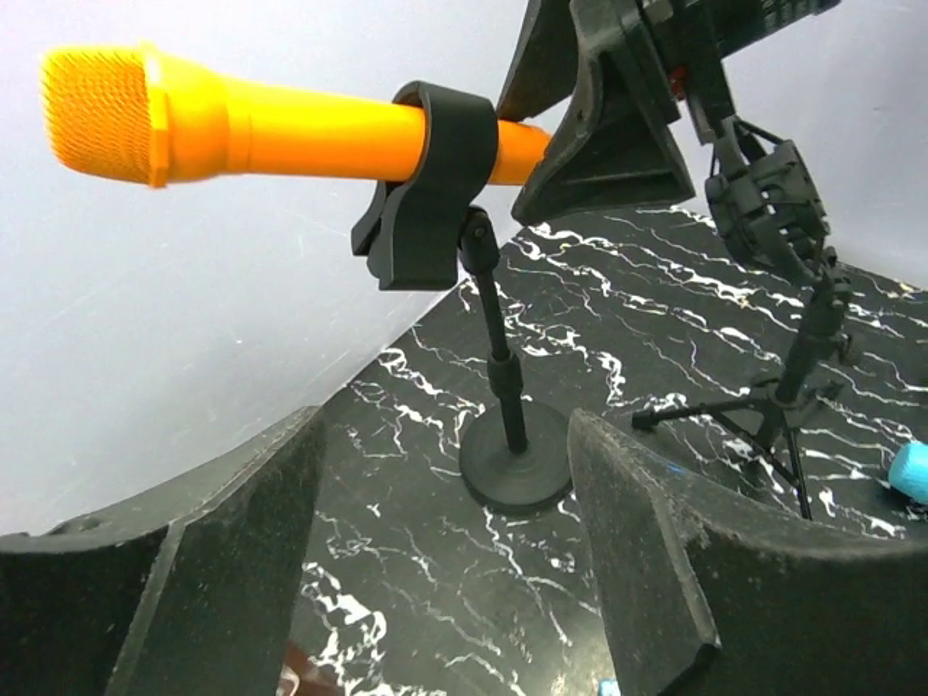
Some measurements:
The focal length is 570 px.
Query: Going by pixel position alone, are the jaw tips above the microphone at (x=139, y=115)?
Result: No.
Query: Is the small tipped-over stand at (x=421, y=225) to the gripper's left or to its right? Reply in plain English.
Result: From the hand's current position, the small tipped-over stand at (x=421, y=225) is to the left.
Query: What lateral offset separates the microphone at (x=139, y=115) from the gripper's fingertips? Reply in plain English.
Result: Laterally, the microphone at (x=139, y=115) lies away from the gripper tips by 3.7 inches to the left.
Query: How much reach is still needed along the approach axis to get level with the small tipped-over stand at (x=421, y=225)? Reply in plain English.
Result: Along the tool axis, the small tipped-over stand at (x=421, y=225) sits beyond the tool tip by 5.6 inches.
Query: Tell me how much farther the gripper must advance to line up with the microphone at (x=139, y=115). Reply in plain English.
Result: In the gripper's forward direction, the gap from the tips to the microphone at (x=139, y=115) measures 3.2 inches.
